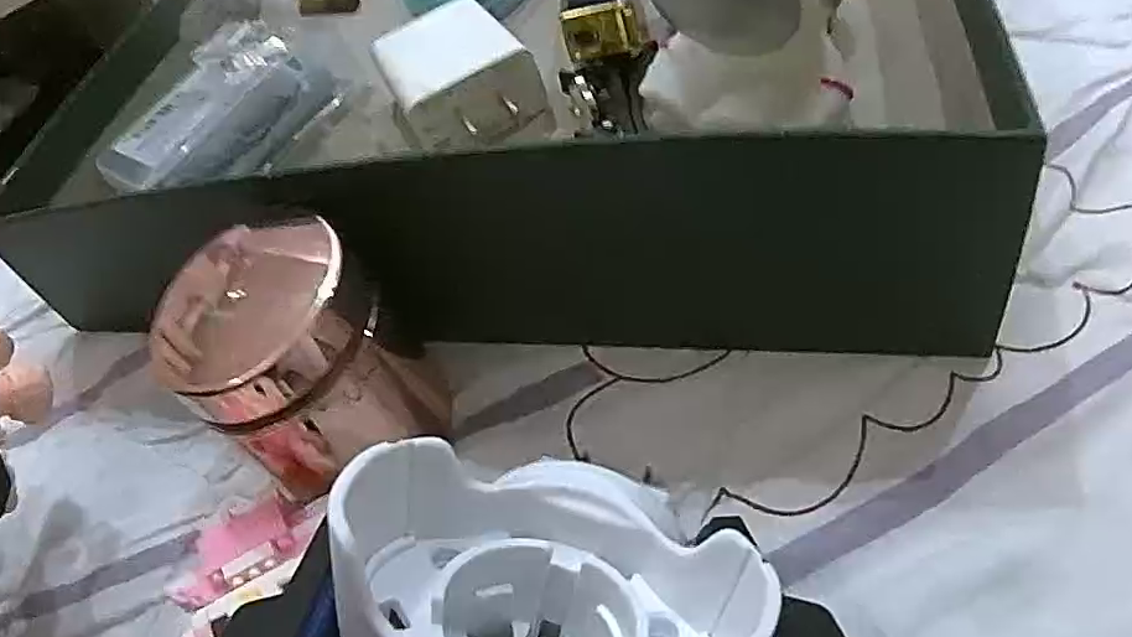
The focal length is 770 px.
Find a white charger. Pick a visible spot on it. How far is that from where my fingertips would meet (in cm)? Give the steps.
Where the fingertips would meet: at (533, 556), depth ≈ 12.9 cm
White charger: at (468, 86), depth ≈ 20.2 cm
Forward = object depth − fingertip depth = 20.2 − 12.9 = 7.3 cm
Right of the fingertips ≈ -1.7 cm
Down from the fingertips ≈ -10.8 cm
Distance = √(forward² + right² + down²) = √(7.3² + (-1.7)² + (-10.8)²) = 13.1 cm
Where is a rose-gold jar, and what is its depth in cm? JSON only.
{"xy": [269, 331], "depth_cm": 12.7}
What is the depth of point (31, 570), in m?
0.174
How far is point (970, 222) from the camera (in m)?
0.107
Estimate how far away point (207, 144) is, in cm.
22.0
